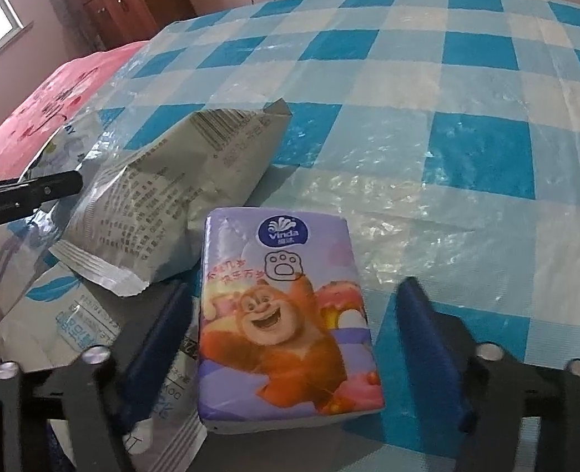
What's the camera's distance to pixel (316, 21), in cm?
28.5 cm.
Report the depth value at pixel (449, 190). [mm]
144 mm.
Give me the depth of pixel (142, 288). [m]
0.114 m.
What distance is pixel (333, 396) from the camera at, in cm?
8.7 cm.
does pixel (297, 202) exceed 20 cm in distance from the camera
No.
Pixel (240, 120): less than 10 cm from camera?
No.
